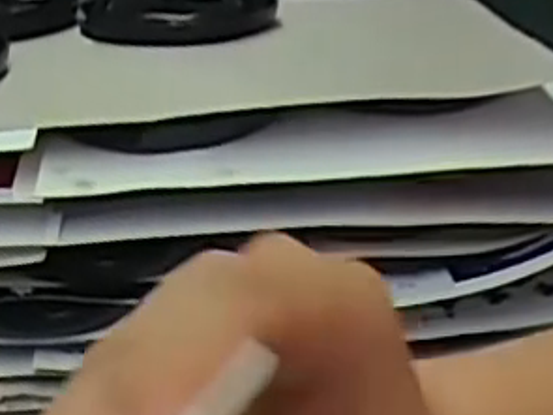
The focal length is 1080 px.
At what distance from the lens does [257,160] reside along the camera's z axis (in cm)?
52.4

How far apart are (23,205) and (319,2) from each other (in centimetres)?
38.0

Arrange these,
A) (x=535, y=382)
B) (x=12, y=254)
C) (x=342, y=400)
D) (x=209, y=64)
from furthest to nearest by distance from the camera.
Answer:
(x=209, y=64) > (x=12, y=254) > (x=535, y=382) > (x=342, y=400)

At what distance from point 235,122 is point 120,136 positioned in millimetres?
58

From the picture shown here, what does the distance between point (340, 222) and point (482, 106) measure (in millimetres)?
108

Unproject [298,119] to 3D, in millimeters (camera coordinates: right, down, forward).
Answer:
(11, -44, 544)

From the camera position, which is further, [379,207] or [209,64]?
[209,64]

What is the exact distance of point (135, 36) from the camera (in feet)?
2.03

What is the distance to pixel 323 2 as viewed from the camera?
2.630 feet

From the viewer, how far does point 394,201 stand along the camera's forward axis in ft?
1.75

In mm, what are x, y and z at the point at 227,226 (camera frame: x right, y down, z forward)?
(-23, 9, 520)

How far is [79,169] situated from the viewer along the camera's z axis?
0.50 meters

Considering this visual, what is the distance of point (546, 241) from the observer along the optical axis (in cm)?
55.6

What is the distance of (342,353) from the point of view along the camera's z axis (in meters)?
0.23

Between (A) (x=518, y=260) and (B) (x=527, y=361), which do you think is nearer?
(B) (x=527, y=361)

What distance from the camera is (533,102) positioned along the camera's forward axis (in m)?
0.59

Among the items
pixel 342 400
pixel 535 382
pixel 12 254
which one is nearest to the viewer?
pixel 342 400

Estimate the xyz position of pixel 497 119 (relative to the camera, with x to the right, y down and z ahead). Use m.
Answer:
(0.118, -0.047, 0.592)

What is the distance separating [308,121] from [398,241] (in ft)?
0.24

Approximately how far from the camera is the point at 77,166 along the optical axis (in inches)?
19.59

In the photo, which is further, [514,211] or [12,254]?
[514,211]

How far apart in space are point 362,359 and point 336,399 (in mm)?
10

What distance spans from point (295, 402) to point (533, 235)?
35.0 centimetres
